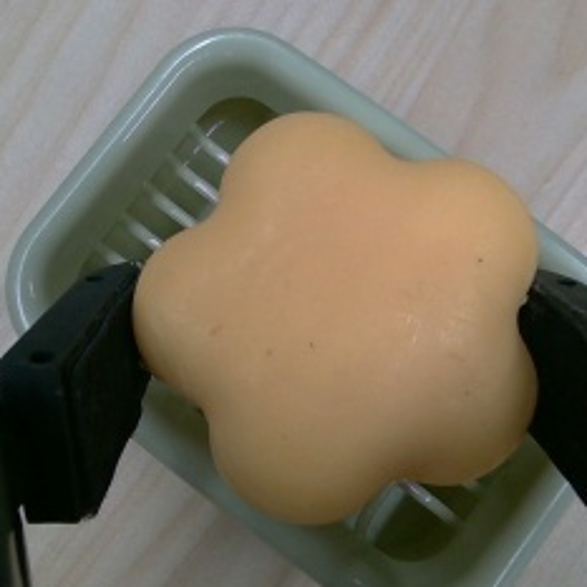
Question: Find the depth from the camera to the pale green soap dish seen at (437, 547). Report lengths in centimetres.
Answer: 11.6 centimetres

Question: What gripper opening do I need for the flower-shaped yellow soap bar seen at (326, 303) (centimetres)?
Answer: 5.7 centimetres

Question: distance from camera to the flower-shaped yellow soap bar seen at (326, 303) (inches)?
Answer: 3.1 inches

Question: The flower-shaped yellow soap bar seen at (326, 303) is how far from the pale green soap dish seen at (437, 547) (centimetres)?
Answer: 6.9 centimetres

